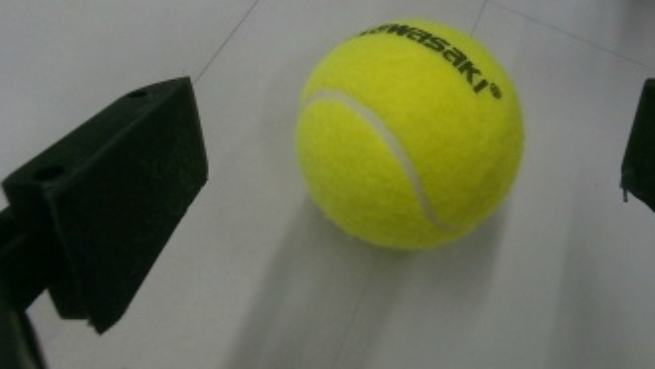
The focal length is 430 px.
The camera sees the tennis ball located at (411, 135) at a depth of 3.9 inches.
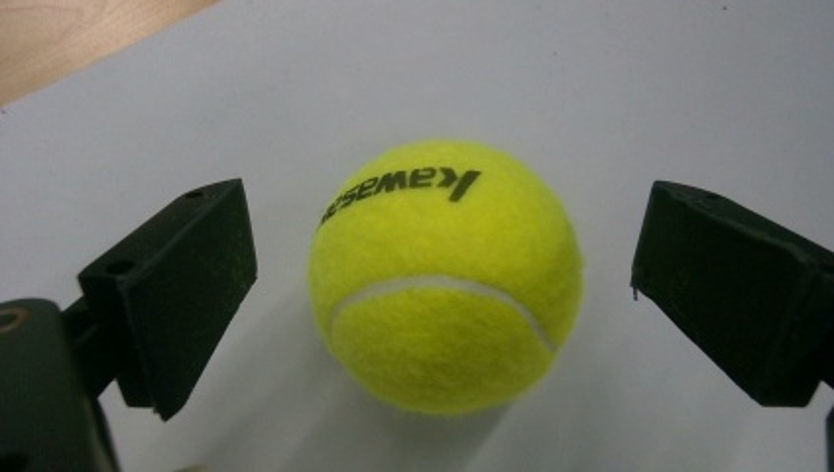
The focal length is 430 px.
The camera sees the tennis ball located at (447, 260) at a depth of 3.1 inches.
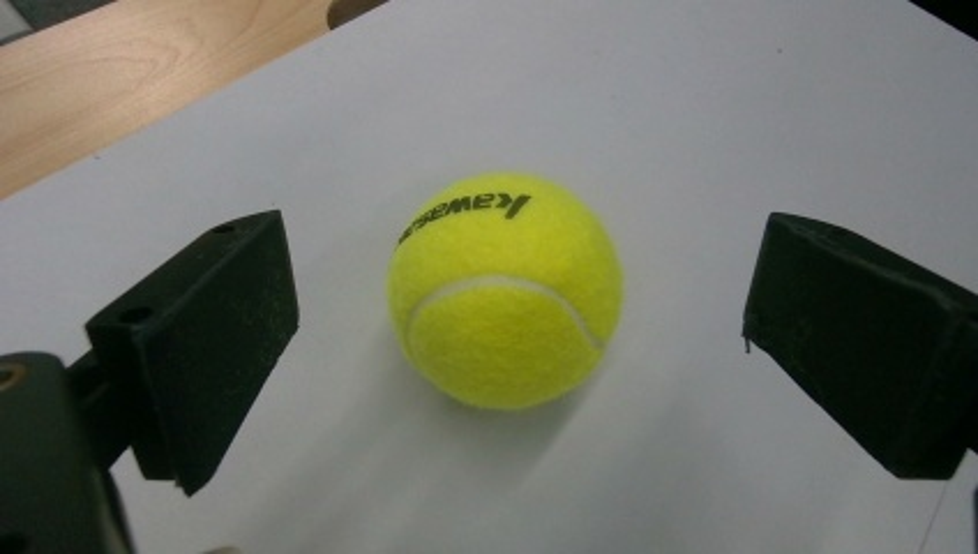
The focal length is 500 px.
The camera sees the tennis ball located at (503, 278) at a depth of 4.5 inches.
